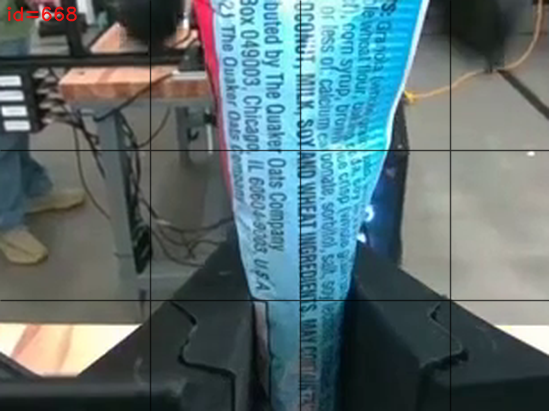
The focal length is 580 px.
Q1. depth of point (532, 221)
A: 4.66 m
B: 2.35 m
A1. B: 2.35 m

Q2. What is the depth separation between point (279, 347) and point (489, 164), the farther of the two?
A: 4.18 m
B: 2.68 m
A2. B: 2.68 m

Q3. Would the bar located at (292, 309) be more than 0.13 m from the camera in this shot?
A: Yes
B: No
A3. B: No

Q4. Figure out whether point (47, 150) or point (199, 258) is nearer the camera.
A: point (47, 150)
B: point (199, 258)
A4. B: point (199, 258)

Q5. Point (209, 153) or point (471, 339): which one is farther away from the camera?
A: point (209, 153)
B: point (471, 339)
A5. A: point (209, 153)

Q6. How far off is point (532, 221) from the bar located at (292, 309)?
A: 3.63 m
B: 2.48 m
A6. B: 2.48 m

